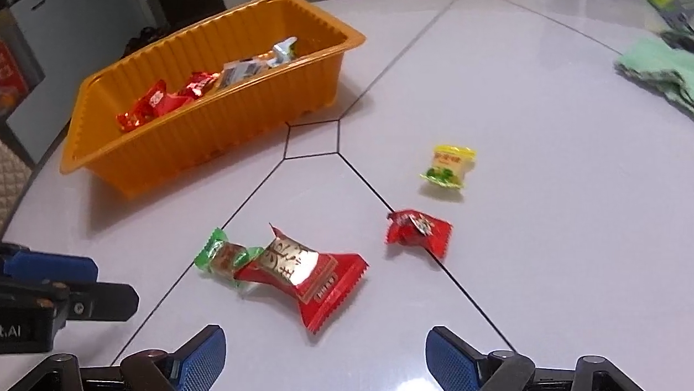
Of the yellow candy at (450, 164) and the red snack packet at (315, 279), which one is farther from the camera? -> yellow candy
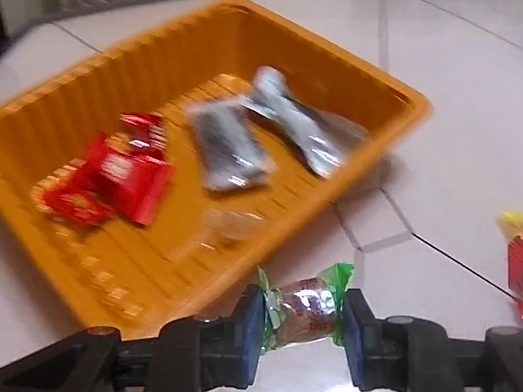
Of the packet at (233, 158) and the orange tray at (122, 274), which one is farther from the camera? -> packet
